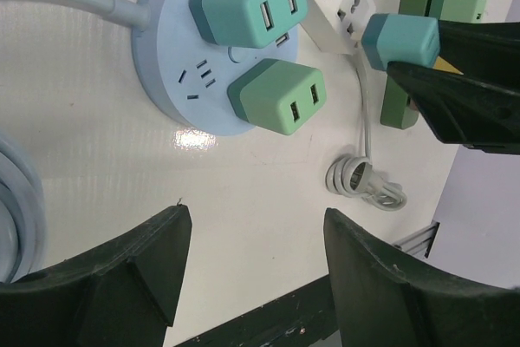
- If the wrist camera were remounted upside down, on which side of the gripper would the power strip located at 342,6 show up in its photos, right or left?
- left
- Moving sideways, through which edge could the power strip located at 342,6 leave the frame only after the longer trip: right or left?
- left
